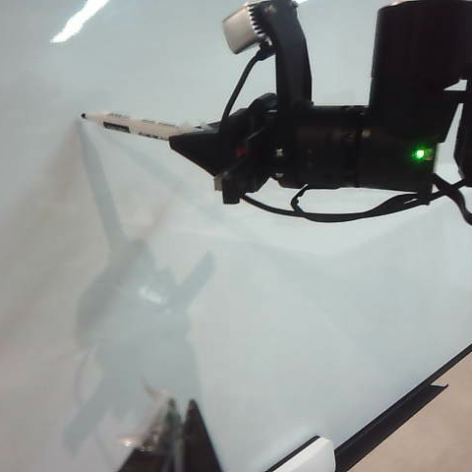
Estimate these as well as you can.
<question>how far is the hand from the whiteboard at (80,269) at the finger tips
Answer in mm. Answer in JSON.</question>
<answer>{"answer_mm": 367}</answer>
